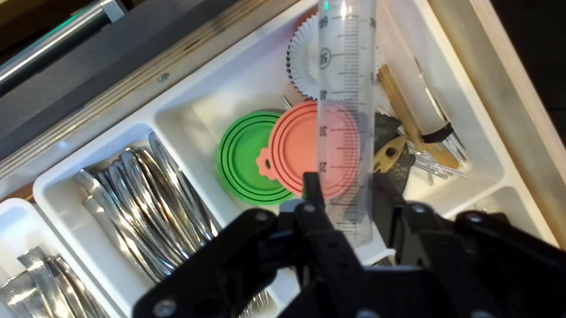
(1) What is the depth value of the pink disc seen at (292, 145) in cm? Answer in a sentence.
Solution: Judging by eye, the pink disc seen at (292, 145) is 30.3 cm from the camera.
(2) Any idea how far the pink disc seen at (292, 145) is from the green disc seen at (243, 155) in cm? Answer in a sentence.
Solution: distance from the pink disc seen at (292, 145) to the green disc seen at (243, 155) is roughly 4.9 cm
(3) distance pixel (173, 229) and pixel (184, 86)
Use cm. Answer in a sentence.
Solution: The distance from pixel (173, 229) to pixel (184, 86) is 13.8 cm.
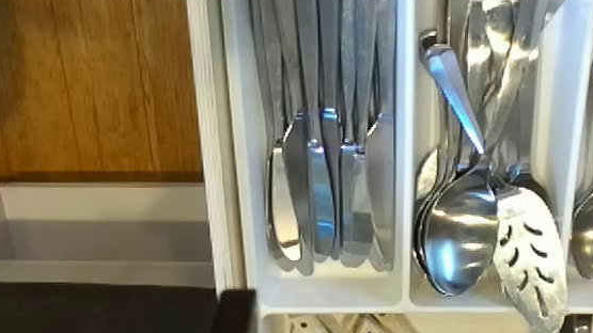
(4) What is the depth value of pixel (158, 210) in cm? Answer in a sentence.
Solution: Judging by eye, pixel (158, 210) is 121.8 cm from the camera.
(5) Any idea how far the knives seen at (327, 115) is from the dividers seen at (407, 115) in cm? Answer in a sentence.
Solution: distance from the knives seen at (327, 115) to the dividers seen at (407, 115) is roughly 5.9 cm
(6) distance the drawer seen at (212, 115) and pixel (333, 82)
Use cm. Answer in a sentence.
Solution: The distance from the drawer seen at (212, 115) to pixel (333, 82) is 8.9 cm.
